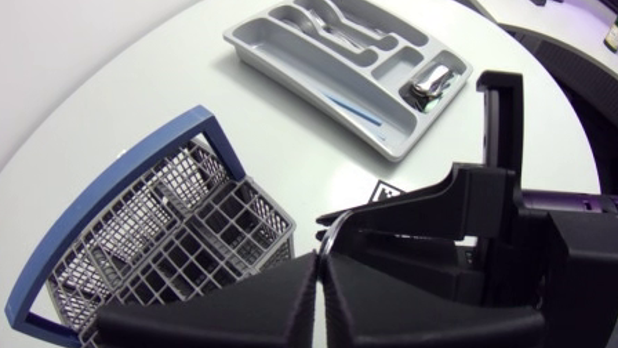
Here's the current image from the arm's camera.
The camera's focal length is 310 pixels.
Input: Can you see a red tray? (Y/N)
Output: N
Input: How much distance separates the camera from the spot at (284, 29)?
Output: ~0.50 metres
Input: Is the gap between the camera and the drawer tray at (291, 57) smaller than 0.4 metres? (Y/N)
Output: N
